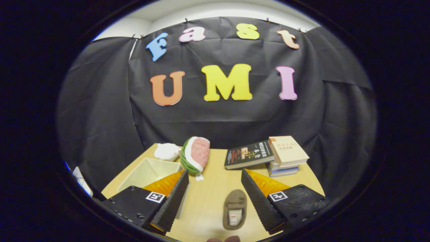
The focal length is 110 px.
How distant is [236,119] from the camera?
79.5 cm

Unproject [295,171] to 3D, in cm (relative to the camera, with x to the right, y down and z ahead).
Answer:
(39.8, 29.0, 38.9)

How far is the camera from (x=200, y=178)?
0.463m

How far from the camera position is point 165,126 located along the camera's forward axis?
887mm

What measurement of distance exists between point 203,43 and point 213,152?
38.58 inches

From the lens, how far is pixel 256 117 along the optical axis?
0.770 metres

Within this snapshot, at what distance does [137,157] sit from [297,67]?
6.036 feet

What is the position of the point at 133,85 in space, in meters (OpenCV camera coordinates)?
(-0.869, -0.441, 0.779)

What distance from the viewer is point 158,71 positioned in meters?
0.765

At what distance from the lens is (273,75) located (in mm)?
657

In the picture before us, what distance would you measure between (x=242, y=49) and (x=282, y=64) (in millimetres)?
341

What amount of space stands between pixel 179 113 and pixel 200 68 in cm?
44.3

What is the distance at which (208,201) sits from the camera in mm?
323

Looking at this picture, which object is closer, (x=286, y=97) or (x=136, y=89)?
(x=286, y=97)

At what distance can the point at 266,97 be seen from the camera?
28.25 inches

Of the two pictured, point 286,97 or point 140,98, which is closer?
point 286,97
